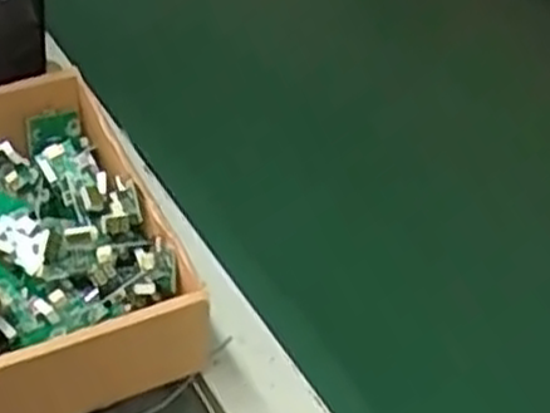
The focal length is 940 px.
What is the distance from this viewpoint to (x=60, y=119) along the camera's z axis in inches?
18.80

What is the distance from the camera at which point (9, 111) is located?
1.510ft

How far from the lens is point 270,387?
0.411 metres

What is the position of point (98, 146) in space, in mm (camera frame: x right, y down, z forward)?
(-91, -31, 477)

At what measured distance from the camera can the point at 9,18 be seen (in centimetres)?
45.6

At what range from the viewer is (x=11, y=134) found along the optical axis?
18.54 inches

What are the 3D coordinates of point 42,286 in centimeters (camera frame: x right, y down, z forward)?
(-10.5, 3.6, 41.7)

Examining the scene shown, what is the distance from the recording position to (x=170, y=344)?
0.384 meters

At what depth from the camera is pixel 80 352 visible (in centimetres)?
36.3

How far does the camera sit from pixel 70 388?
376mm

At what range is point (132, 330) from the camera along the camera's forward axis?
0.370m

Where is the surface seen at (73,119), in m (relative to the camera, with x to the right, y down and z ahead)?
(-0.105, -0.045, 0.482)
